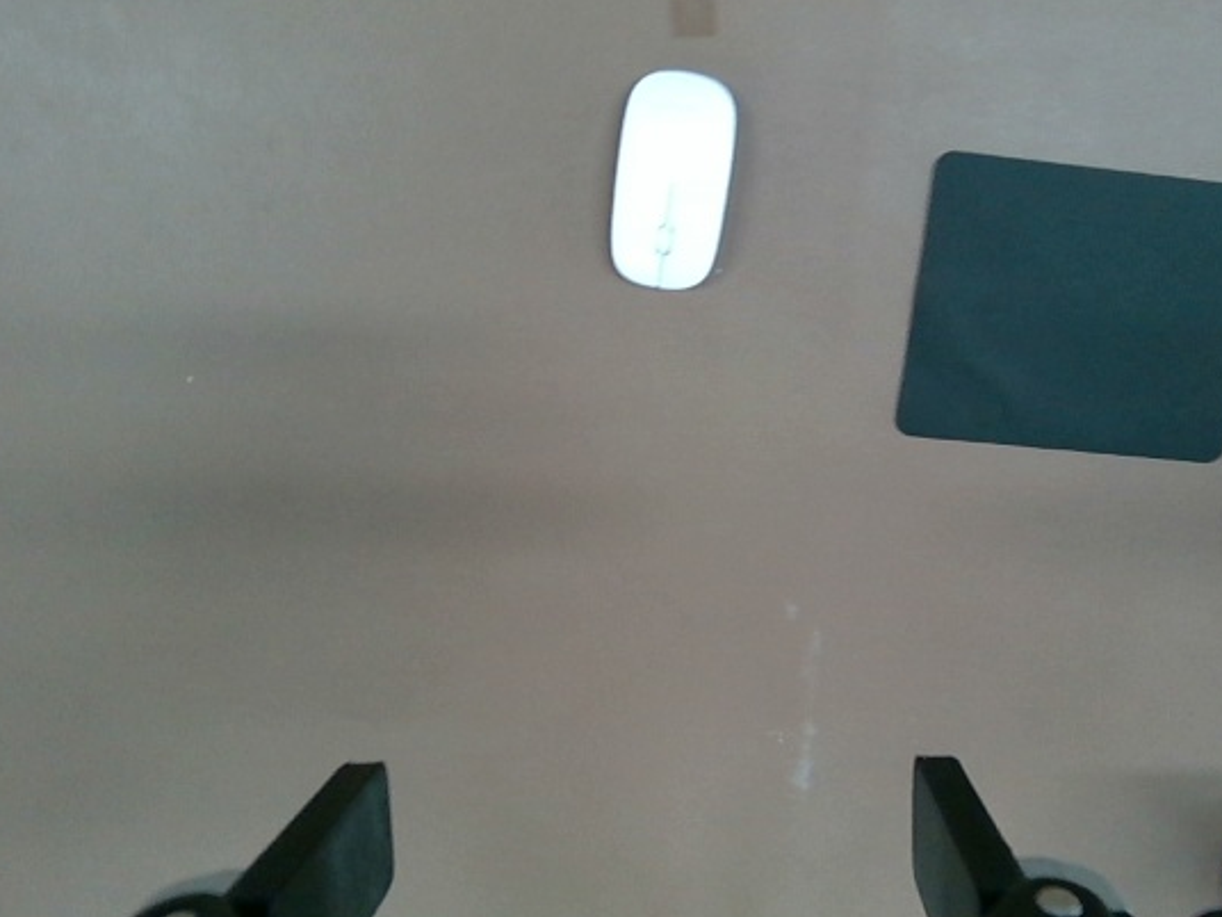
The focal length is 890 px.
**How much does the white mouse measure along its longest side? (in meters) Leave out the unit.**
0.11

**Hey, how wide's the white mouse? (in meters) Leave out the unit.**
0.06

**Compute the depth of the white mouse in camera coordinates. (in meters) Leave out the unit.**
0.47

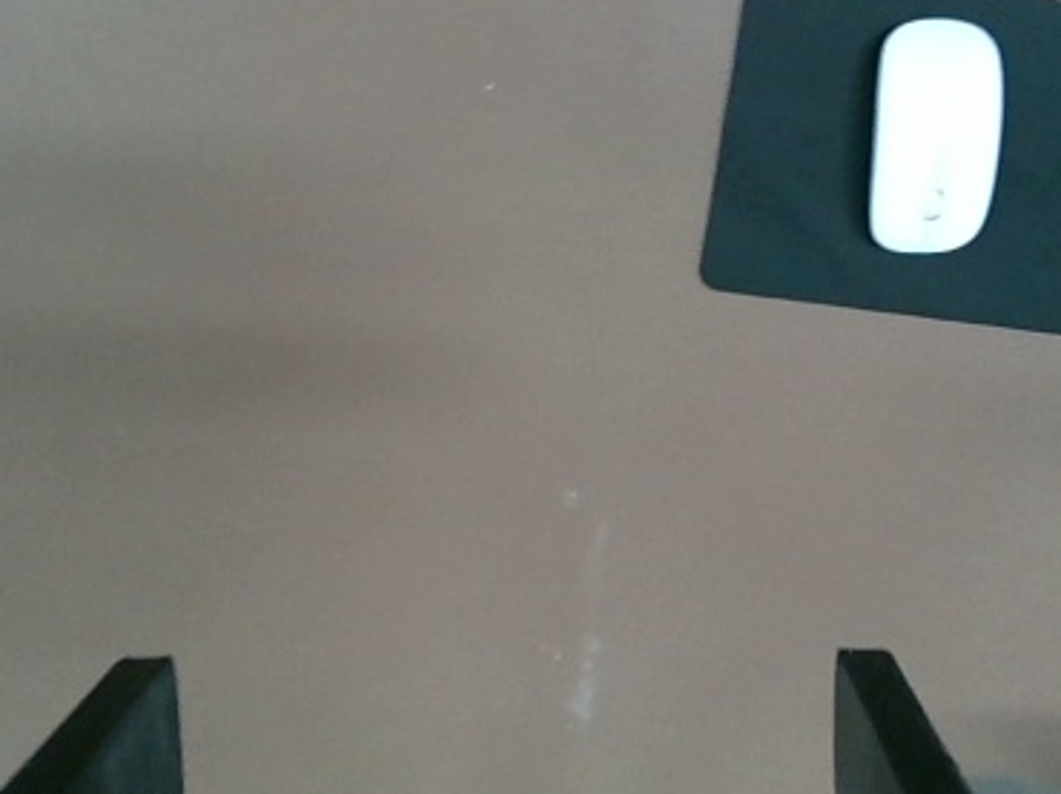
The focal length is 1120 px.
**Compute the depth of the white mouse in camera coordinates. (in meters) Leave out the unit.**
0.52

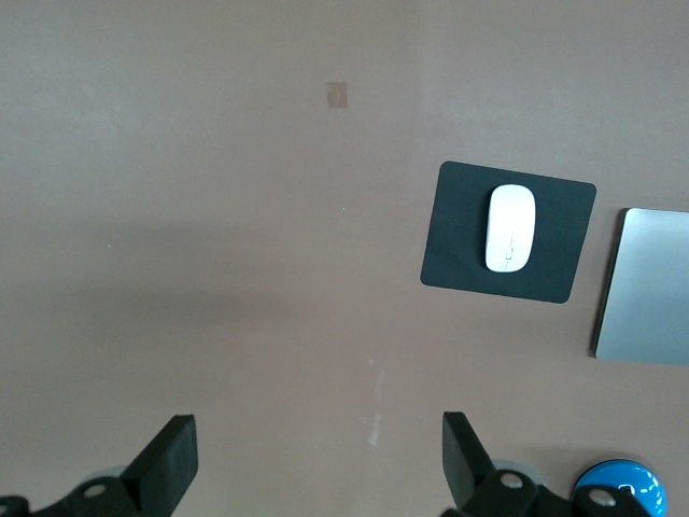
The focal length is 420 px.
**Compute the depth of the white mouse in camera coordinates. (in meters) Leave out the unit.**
0.52

